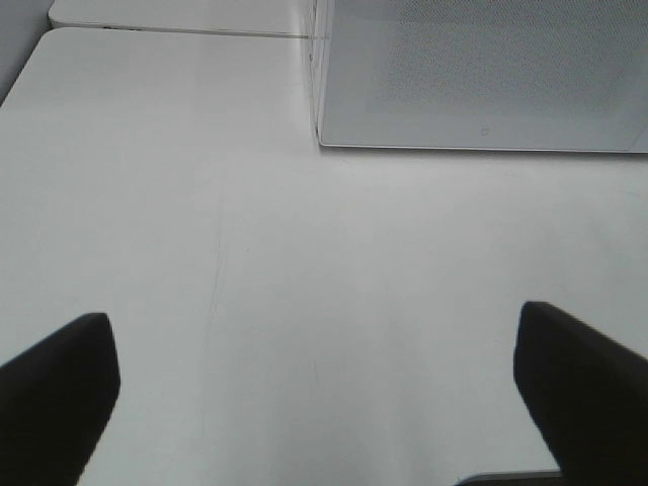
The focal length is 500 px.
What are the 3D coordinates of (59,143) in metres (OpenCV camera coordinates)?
(-0.270, -0.080, 0.517)

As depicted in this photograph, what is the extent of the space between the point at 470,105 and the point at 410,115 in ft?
0.186

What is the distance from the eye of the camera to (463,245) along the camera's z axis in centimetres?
45.3

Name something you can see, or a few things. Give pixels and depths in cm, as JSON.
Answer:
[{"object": "microwave door", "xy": [486, 71], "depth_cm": 45.0}]

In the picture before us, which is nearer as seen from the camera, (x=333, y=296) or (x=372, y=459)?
(x=372, y=459)

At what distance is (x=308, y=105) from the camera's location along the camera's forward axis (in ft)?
1.908

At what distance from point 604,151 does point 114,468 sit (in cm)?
53.4

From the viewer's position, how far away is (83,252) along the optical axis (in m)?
0.430

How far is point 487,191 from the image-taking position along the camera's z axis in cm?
50.3

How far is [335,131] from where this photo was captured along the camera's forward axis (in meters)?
0.498

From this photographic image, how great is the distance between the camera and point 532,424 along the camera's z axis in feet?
1.172

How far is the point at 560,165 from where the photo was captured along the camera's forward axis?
1.750ft

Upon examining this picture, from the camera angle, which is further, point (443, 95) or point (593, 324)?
point (443, 95)

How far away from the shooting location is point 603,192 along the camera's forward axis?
1.674 feet

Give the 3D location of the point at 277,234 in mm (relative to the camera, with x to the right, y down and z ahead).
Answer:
(-40, 12, 455)

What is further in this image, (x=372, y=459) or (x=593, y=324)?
(x=593, y=324)

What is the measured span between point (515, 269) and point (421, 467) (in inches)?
7.55

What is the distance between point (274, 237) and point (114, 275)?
137 millimetres
